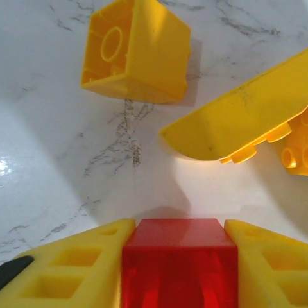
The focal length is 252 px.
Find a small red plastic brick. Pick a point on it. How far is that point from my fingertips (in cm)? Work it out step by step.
Where the fingertips would meet: at (180, 231), depth ≈ 9.5 cm
Small red plastic brick: at (180, 277), depth ≈ 7.0 cm
Forward = object depth - fingertip depth = 7.0 - 9.5 = -2.5 cm
Right of the fingertips ≈ 0.0 cm
Down from the fingertips ≈ 0.5 cm
Total distance = sqrt(forward^2 + right^2 + down^2) = sqrt((-2.5)^2 + 0.0^2 + 0.5^2) = 2.5 cm
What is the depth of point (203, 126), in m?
0.083
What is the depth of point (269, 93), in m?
0.087
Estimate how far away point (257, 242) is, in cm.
7.2
